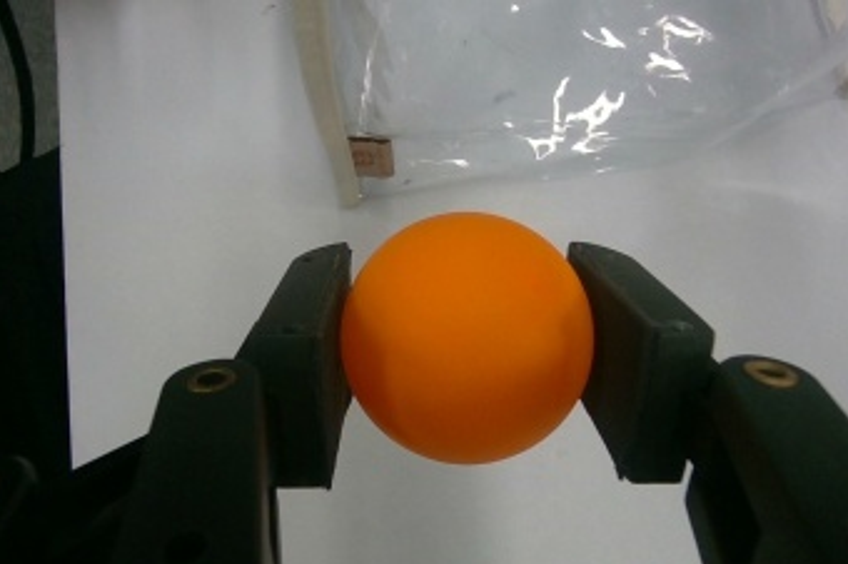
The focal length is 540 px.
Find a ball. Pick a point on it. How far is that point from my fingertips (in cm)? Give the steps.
Where the fingertips would meet: at (463, 330), depth ≈ 11.2 cm
Ball: at (467, 350), depth ≈ 8.5 cm
Ahead = object depth - fingertip depth = 8.5 - 11.2 = -2.7 cm
Right of the fingertips ≈ -0.1 cm
Down from the fingertips ≈ 0.1 cm
Total distance = sqrt(ahead^2 + right^2 + down^2) = sqrt((-2.7)^2 + (-0.1)^2 + 0.1^2) = 2.7 cm
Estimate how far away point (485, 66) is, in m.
0.27
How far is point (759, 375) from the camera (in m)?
0.07
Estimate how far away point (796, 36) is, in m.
0.25
